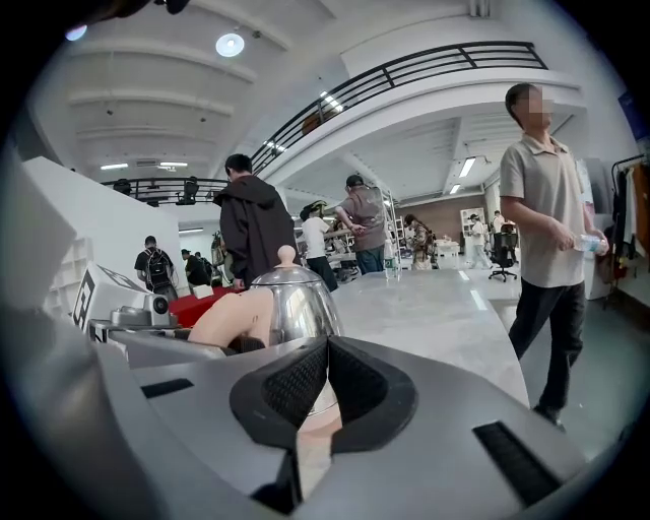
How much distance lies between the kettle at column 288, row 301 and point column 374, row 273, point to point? 1.01 m.
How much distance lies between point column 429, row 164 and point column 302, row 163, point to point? 2.92 m.
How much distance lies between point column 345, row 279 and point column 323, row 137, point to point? 2.36 m.
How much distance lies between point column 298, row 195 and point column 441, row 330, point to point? 4.10 m.
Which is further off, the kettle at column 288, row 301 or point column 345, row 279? Point column 345, row 279.
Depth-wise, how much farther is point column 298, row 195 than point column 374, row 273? 2.72 m.
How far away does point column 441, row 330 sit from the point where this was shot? 0.32 m.
